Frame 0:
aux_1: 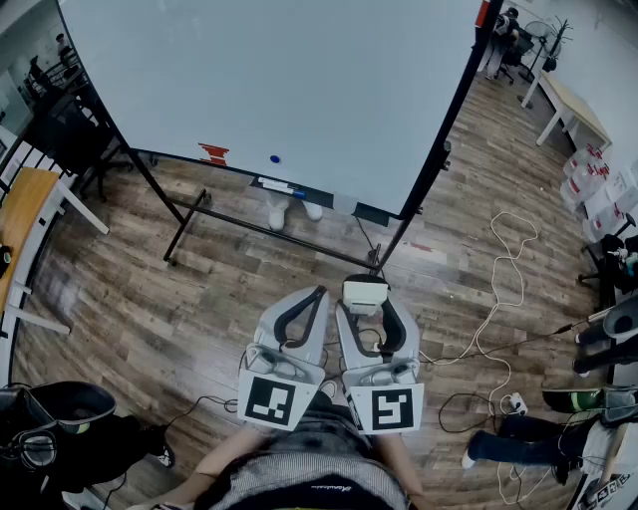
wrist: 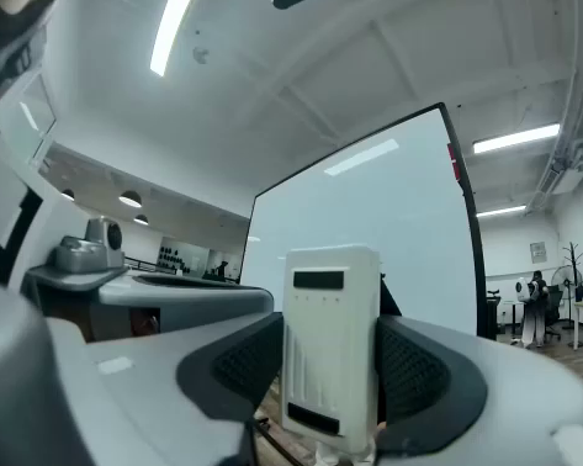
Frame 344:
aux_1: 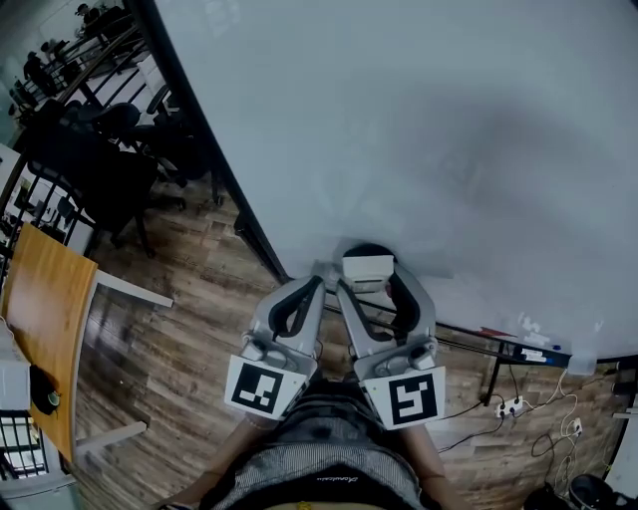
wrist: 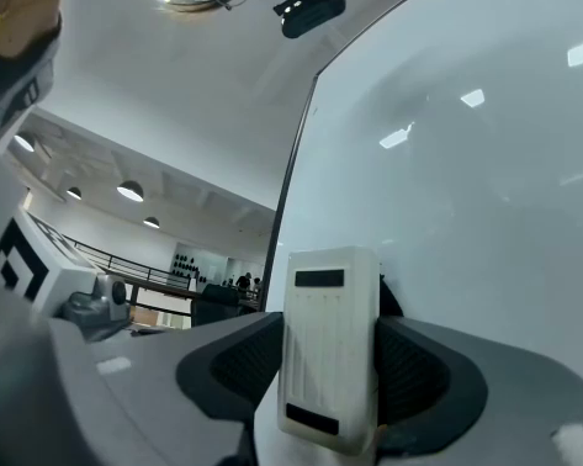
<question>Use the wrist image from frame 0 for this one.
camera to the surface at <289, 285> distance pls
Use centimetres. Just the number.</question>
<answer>10.3</answer>
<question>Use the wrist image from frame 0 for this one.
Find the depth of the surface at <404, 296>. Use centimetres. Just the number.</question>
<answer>40.7</answer>
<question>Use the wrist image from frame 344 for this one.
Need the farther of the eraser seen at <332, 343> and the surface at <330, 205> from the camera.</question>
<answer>surface at <330, 205></answer>
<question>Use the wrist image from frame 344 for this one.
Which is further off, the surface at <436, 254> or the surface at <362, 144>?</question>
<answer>surface at <362, 144></answer>
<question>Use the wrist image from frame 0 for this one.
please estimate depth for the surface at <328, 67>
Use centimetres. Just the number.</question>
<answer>209.1</answer>
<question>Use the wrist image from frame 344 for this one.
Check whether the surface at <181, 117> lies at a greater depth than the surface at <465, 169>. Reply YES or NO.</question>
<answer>YES</answer>
